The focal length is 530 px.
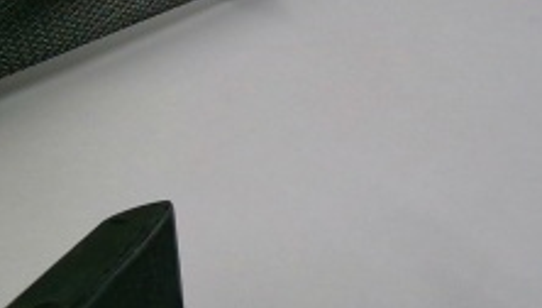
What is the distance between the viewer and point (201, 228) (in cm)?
21.6

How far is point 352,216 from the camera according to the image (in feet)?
0.705

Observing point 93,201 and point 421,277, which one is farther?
point 93,201

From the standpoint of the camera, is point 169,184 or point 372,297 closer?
point 372,297

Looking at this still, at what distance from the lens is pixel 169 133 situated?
262 millimetres

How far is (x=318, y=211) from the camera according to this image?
0.218 m

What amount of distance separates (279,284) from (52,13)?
187 mm

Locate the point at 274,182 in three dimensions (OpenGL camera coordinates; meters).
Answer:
(0.002, -0.012, -0.233)

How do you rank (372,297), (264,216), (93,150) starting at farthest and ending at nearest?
1. (93,150)
2. (264,216)
3. (372,297)

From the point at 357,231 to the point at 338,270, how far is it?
0.021m

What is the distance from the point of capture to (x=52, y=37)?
0.962 ft

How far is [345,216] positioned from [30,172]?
139mm

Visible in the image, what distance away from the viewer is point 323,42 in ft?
1.050

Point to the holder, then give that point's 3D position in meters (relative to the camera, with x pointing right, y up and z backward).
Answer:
(8, 8), at (-0.121, 0.067, -0.270)

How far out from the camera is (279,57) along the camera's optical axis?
1.015 feet

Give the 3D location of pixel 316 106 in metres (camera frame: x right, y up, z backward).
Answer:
(0.024, 0.024, -0.273)

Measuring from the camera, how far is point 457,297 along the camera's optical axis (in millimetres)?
183
